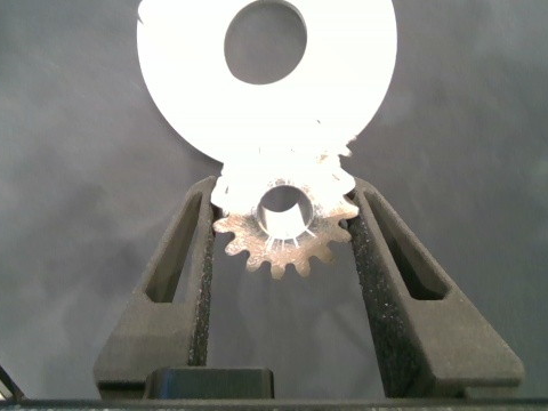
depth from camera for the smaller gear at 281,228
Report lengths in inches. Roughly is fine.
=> 4 inches
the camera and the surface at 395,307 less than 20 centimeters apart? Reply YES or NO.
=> YES
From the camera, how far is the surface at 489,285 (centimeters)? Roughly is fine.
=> 23 centimeters
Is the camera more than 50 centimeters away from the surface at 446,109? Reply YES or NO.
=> NO
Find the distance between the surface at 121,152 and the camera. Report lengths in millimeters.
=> 218 millimeters
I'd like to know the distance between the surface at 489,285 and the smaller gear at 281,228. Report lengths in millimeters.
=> 180 millimeters
